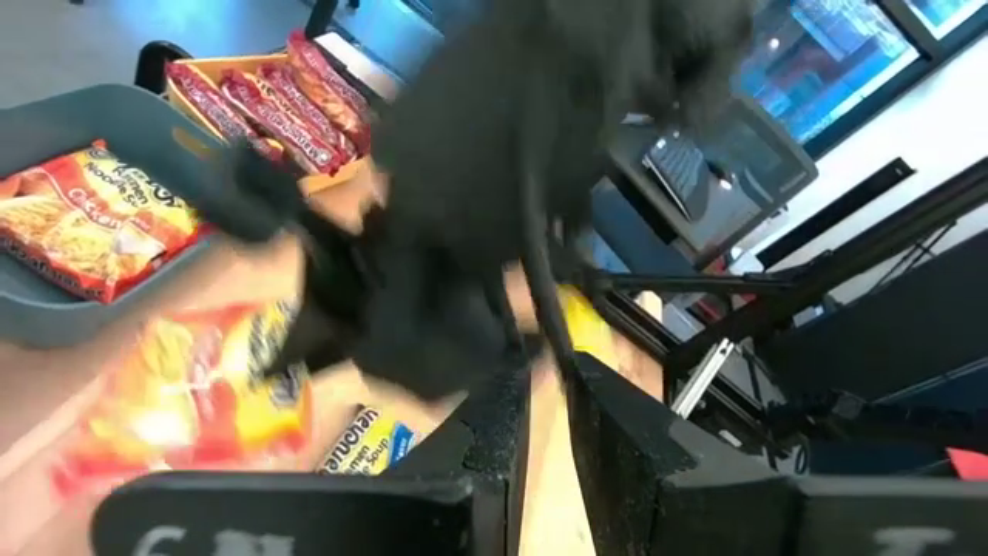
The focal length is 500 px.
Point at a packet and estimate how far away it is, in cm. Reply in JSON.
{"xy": [98, 224], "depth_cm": 37.9}
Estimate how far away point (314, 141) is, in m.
0.494
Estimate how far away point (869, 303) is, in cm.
280.2
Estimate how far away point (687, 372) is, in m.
0.812
